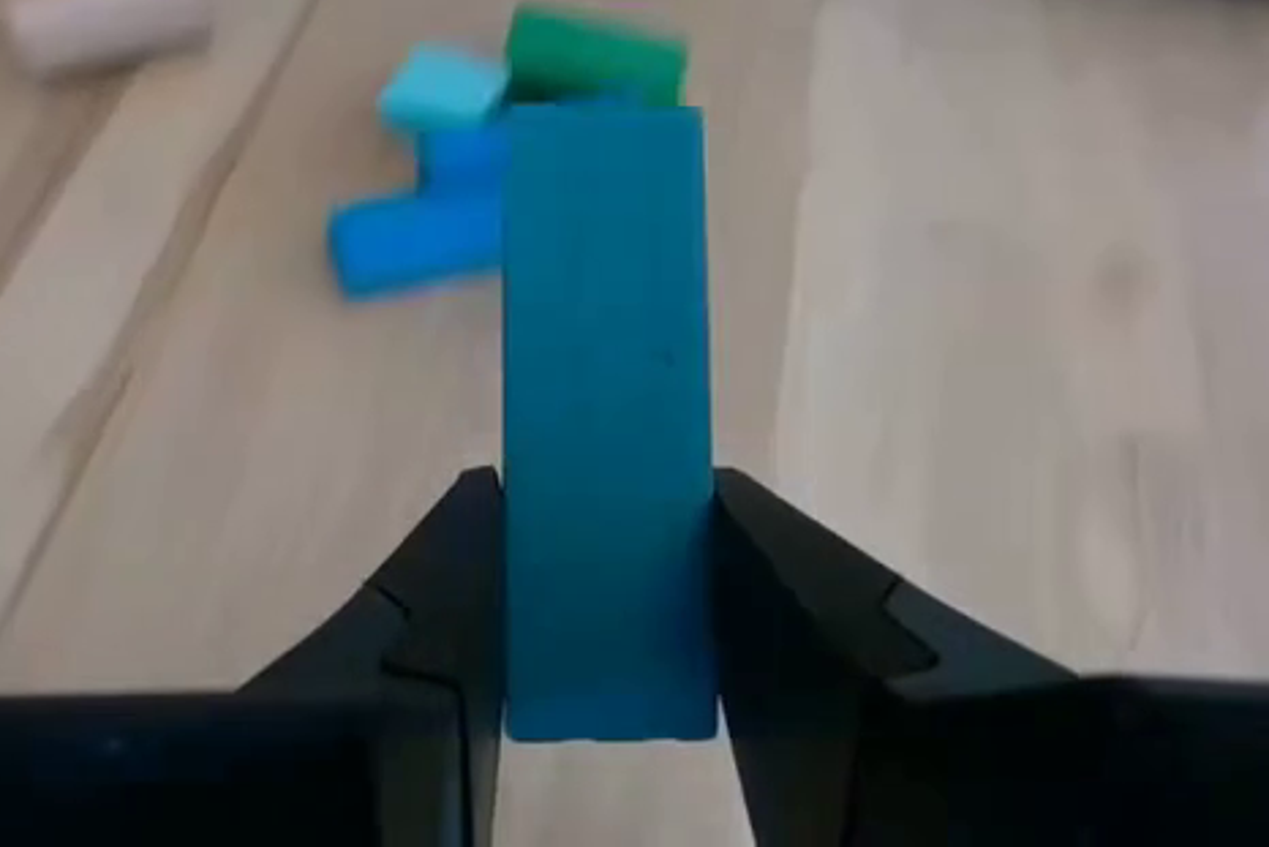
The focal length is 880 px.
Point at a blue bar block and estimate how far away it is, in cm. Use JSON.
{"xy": [611, 668], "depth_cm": 9.6}
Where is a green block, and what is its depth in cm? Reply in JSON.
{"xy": [575, 53], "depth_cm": 29.5}
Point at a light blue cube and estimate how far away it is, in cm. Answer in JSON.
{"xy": [442, 93], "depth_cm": 29.1}
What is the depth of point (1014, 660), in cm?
6.3
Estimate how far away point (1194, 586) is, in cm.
25.7
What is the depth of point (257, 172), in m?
0.289
